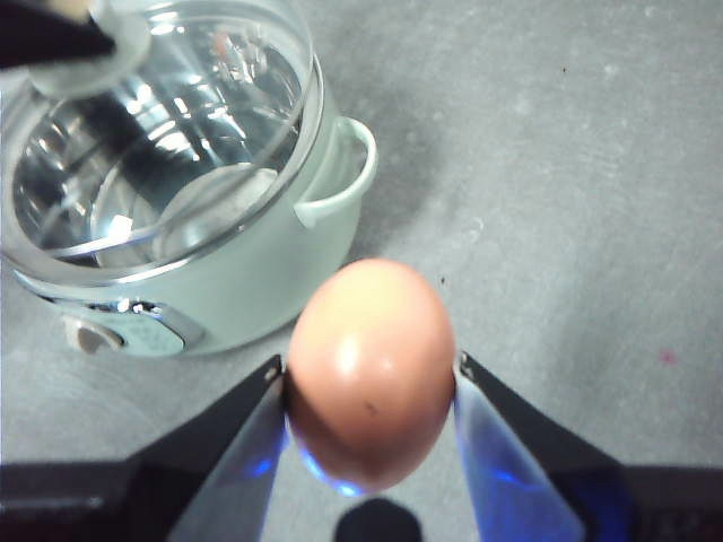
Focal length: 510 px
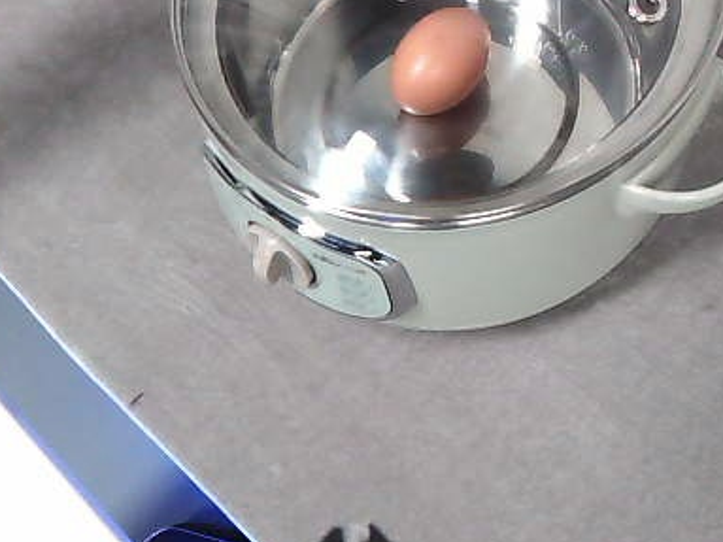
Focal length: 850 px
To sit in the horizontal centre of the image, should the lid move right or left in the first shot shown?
right
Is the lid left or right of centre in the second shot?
right
